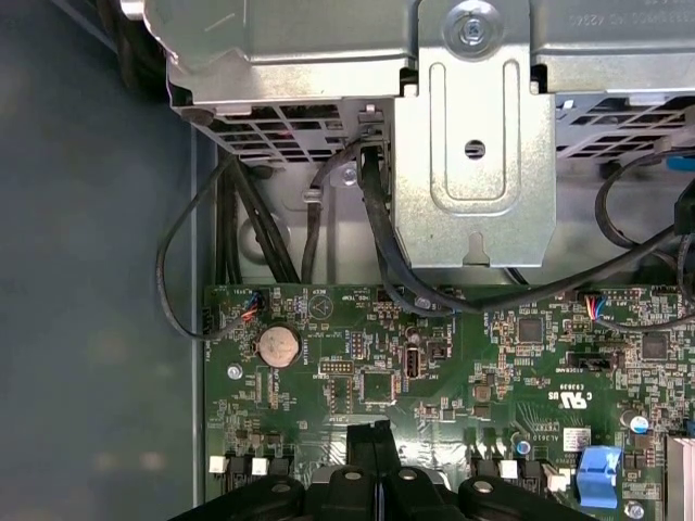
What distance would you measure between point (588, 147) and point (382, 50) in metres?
0.115

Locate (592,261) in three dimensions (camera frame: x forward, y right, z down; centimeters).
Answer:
(21.9, 12.6, -0.2)

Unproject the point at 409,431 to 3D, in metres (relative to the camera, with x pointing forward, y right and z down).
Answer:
(0.212, 0.032, 0.082)

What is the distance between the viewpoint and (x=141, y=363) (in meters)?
0.169

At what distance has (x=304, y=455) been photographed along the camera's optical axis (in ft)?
0.708

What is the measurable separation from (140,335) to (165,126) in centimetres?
9.0

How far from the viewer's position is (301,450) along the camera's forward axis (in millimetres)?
216

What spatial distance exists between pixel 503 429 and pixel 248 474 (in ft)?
0.410

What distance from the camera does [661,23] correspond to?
0.126 m

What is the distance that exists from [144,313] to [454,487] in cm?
16.7

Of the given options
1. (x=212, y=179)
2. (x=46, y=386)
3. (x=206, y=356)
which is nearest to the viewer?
(x=46, y=386)

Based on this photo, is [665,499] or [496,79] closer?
[496,79]

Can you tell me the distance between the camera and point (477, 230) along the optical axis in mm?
130

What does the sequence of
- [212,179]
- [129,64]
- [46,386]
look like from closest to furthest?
[46,386] → [129,64] → [212,179]

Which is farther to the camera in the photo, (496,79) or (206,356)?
(206,356)

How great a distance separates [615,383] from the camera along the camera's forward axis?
0.205 m

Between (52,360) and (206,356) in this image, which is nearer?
(52,360)

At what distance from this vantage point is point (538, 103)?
5.07 inches

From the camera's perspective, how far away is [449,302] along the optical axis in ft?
0.574

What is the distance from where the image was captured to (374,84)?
5.27 inches

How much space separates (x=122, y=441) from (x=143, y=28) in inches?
5.53

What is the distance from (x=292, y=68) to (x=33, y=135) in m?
0.077

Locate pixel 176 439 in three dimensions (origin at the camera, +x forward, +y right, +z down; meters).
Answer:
(0.196, -0.077, 0.080)
